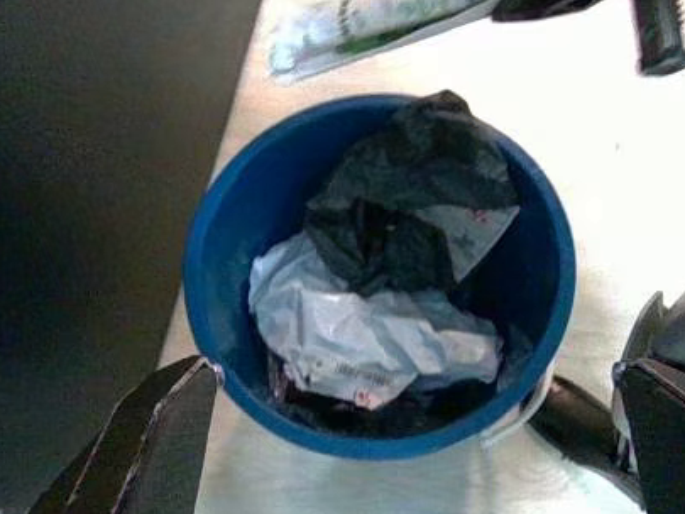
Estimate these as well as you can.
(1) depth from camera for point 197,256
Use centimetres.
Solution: 51.6 cm
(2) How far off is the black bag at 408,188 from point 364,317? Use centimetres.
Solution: 11.1 cm
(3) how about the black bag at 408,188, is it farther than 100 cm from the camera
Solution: No
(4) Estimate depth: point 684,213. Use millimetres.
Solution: 793 mm
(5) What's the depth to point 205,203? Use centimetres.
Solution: 53.9 cm
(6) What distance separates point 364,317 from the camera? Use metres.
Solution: 0.573 m
